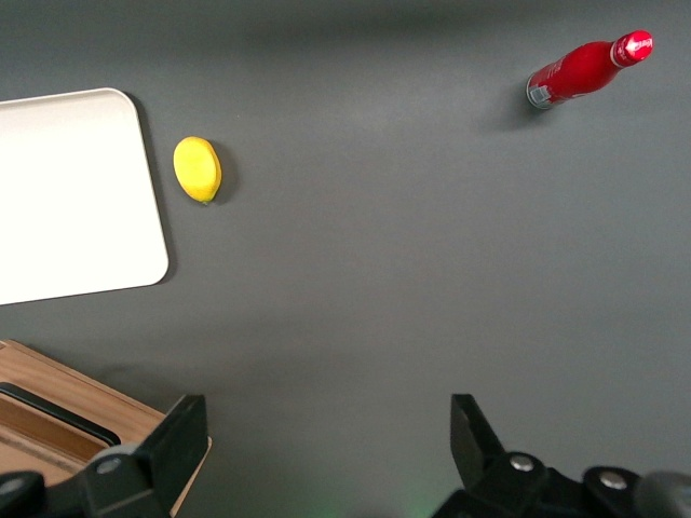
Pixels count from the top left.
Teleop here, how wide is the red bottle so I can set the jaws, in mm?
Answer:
I'd say 48 millimetres.
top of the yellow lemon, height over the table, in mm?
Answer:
Its top is 42 millimetres up.
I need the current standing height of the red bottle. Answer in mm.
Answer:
Its top is 185 millimetres up.
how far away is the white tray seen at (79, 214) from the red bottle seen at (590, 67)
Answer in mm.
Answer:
About 662 millimetres.
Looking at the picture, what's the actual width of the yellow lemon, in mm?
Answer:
It's about 57 millimetres across.
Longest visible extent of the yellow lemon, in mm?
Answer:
Maybe 83 millimetres.
